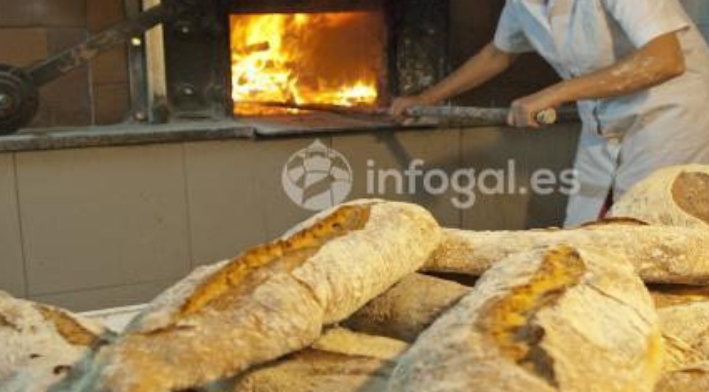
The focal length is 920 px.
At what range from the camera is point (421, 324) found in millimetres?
1260

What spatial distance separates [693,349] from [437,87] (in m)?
2.43

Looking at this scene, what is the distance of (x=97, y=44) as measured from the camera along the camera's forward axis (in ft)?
11.3

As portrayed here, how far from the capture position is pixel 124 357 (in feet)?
3.12

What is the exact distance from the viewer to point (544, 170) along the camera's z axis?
12.9 feet

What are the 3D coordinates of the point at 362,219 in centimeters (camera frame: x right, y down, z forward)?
(1, 3, 138)

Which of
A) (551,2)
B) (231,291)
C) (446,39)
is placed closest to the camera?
(231,291)

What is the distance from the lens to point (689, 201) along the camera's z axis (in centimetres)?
154

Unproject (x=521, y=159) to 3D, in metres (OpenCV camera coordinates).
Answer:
(0.70, -0.15, 3.84)

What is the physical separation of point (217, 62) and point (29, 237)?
1076mm

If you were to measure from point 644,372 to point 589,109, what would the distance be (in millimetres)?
2277

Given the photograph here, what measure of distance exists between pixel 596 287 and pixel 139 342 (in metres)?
0.51

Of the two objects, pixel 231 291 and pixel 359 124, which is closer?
pixel 231 291

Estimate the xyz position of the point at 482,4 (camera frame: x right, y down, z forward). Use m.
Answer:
(0.59, -0.88, 4.17)

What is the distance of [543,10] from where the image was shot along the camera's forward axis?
3004 millimetres

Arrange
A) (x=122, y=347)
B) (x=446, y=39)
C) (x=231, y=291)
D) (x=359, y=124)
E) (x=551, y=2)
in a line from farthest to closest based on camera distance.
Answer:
(x=446, y=39)
(x=359, y=124)
(x=551, y=2)
(x=231, y=291)
(x=122, y=347)

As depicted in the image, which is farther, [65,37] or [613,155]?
[65,37]

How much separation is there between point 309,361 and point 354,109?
8.88 ft

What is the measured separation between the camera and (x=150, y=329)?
1029 mm

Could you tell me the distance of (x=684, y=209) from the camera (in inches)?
59.9

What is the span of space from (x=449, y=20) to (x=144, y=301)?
1790 millimetres

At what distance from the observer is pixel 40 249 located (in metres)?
3.22

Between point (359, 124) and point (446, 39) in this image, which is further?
point (446, 39)
